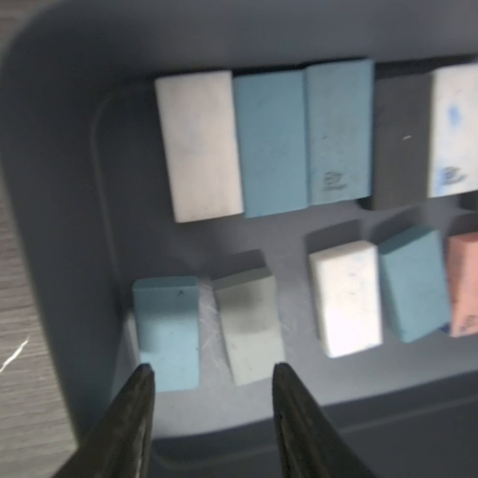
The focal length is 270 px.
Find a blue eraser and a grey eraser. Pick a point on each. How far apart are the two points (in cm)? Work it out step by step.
Blue eraser: pixel (167, 331), depth ≈ 10.6 cm
Grey eraser: pixel (249, 327), depth ≈ 11.3 cm
Gap across the image ≈ 3.4 cm
Depth gap = 11.3 - 10.6 = 0.7 cm
Distance = √(gap across the image² + depth gap²) = √(3.4² + 0.7²) = 3.5 cm
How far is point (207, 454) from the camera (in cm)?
13.7
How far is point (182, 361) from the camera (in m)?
0.109
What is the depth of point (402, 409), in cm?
14.9
